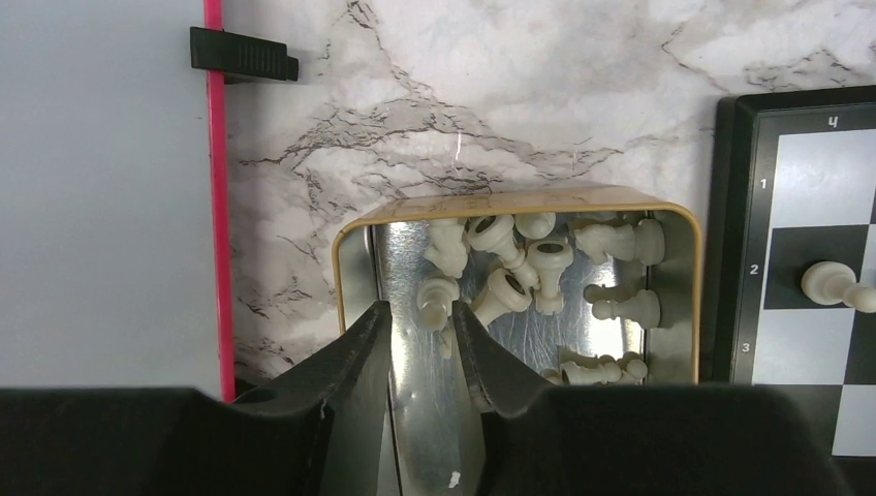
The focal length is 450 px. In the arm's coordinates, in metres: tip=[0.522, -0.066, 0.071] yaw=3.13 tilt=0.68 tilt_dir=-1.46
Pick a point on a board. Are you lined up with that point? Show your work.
Board: pixel (792, 209)
Going straight down, the gripper lands at: (434, 277)
Offset right in the picture ~ 0.131 m
Offset up in the picture ~ 0.032 m
Picture right, in the arm's axes = (cos(yaw), sin(yaw)) = (cos(3.13), sin(3.13)) = (-1.000, 0.012)
Picture up, in the arm's axes = (-sin(yaw), cos(yaw)) = (-0.012, -1.000)
Move = offset right * picture right + offset up * picture up = 0.131 * (-1.000, 0.012) + 0.032 * (-0.012, -1.000) = (-0.131, -0.030) m
New position = tip + move = (0.522, -0.066) + (-0.131, -0.030) = (0.391, -0.096) m
Length of the move = sqrt((-0.131)**2 + (-0.030)**2) = 0.134 m
Lined up (within 0.02 m)? 0.134 >= 0.02, so no
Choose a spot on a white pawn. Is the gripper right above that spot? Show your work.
White pawn: pixel (491, 229)
Going straight down, the gripper lands at: (434, 277)
Offset right in the picture ~ 0.023 m
Offset up in the picture ~ 0.023 m
Picture right, in the arm's axes = (cos(yaw), sin(yaw)) = (cos(3.13), sin(3.13)) = (-1.000, 0.012)
Picture up, in the arm's axes = (-sin(yaw), cos(yaw)) = (-0.012, -1.000)
Move = offset right * picture right + offset up * picture up = 0.023 * (-1.000, 0.012) + 0.023 * (-0.012, -1.000) = (-0.023, -0.023) m
New position = tip + move = (0.522, -0.066) + (-0.023, -0.023) = (0.499, -0.089) m
Length of the move = sqrt((-0.023)**2 + (-0.023)**2) = 0.033 m
Lined up (within 0.02 m)? 0.033 >= 0.02, so no
